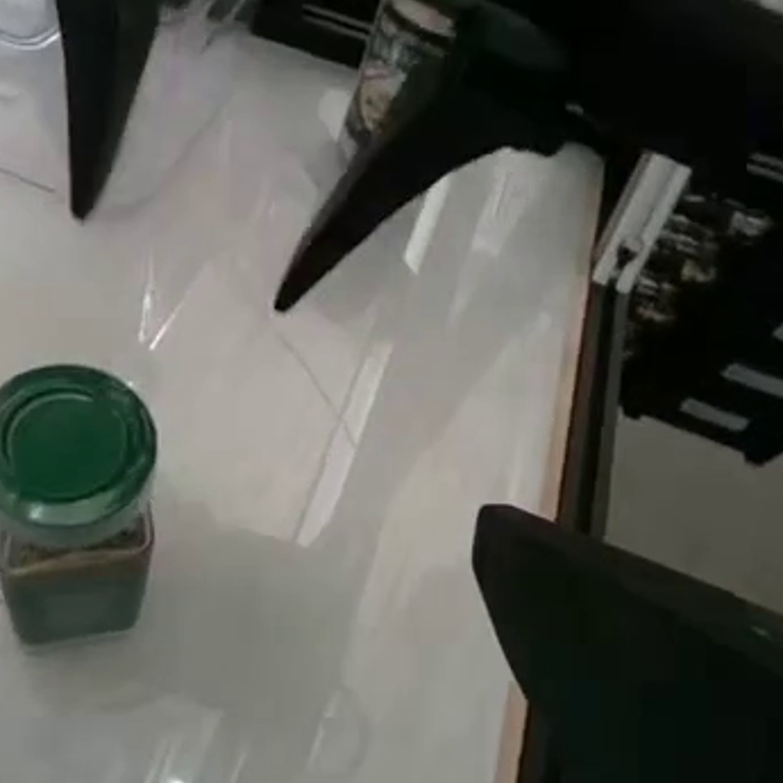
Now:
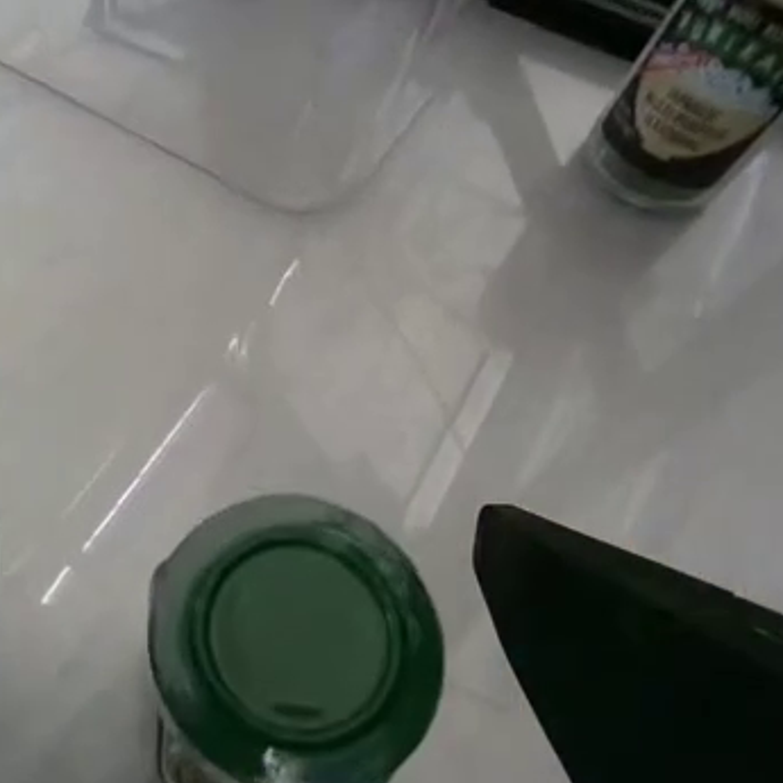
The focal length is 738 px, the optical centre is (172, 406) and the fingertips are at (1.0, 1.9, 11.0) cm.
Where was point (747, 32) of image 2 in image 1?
[414, 50]
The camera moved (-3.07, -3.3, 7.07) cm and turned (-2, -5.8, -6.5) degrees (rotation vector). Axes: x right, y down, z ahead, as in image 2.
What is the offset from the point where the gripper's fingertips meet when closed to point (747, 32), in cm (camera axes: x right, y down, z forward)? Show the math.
Match in image 1: (414, 50)
Lens distortion: small
Corrected for the turn = (414, 50) rotated by (2, 5.8, 6.5) degrees = (548, 38)
Parallax in x = 548 - 747 = -199 px
Pixels from centre = 548 - 172 = 376 px
Depth = (focal length × move right - pixels from centre × move ahead) / parallax = (738 × (-3.07) - 376 × 7.07) / (-199) = (-2265.66 - 2658.32) / (-199) = -4923.98 / (-199) = 24.7 cm
Right of the camera ≈ 19.5 cm
Down from the camera ≈ -12.6 cm
From the fingertips = (right, down, depth) - fingertips = (19.5, -12.6, 24.7) - (1.0, 1.9, 11.0) = (18.5, -14.5, 13.7) cm
Between the fingers? no
